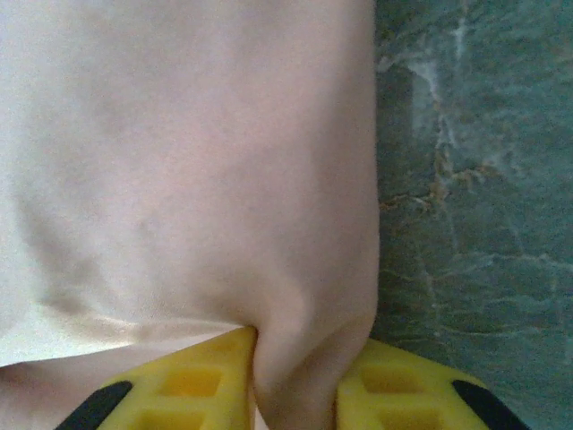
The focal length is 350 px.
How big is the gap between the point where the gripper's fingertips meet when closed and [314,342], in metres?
0.024

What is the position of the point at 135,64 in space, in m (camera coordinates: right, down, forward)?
(-0.033, -0.032, 0.075)

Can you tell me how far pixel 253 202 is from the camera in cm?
7.2

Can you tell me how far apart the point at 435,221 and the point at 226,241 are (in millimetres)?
44

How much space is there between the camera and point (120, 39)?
0.245 ft

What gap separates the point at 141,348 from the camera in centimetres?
11.1

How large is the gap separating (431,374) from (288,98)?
5.8cm

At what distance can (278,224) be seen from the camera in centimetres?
7.0

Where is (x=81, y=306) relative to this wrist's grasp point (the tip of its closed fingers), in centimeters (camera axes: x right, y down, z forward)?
(-6.7, -0.5, 1.7)

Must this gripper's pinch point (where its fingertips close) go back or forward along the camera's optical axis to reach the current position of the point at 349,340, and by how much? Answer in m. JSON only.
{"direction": "back", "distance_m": 0.019}

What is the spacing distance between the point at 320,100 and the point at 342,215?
2.2 centimetres

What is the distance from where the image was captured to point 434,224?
2.72 inches

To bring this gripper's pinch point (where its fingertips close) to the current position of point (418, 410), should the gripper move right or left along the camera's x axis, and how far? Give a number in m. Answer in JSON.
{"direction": "right", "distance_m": 0.021}

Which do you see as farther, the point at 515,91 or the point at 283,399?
the point at 283,399

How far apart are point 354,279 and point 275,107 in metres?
0.038

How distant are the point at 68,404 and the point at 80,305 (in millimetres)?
72

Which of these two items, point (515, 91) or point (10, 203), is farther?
point (10, 203)

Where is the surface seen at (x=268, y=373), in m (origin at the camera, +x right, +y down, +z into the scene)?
(-0.005, 0.034, 0.074)

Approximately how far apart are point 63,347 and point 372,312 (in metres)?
0.112

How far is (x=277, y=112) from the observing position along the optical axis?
65 millimetres

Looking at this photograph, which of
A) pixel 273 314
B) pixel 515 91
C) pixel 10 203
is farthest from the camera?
pixel 10 203

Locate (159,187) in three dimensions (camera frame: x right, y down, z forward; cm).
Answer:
(-3.0, -0.6, 8.1)

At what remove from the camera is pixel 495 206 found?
2.48 inches

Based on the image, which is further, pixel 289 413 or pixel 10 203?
pixel 10 203

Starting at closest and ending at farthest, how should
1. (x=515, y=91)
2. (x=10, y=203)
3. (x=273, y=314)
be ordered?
1. (x=515, y=91)
2. (x=273, y=314)
3. (x=10, y=203)

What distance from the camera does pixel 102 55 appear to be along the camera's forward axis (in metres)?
0.077

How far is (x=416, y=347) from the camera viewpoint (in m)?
0.083
